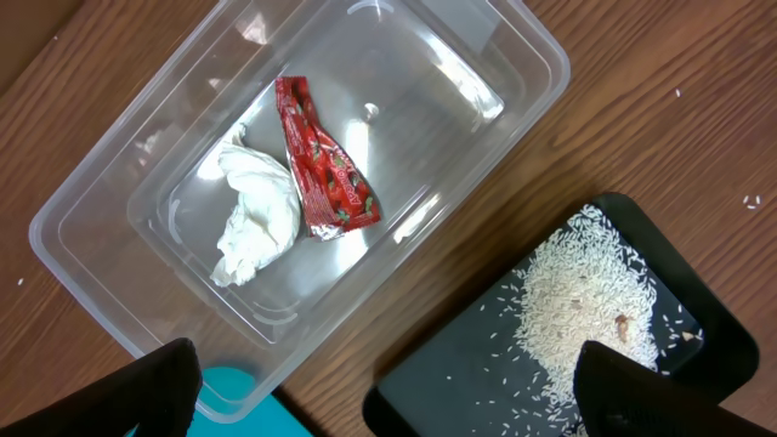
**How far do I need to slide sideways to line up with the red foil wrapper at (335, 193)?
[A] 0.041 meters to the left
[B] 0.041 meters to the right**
[A]

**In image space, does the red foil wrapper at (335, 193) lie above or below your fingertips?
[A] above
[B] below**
[A]

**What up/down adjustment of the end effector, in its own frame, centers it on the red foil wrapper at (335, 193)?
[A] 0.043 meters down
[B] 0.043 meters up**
[A]

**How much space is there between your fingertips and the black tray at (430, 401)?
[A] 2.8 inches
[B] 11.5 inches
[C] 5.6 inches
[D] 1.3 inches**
[B]

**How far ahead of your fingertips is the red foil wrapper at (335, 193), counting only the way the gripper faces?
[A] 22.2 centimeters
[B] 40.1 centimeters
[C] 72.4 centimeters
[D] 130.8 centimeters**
[A]

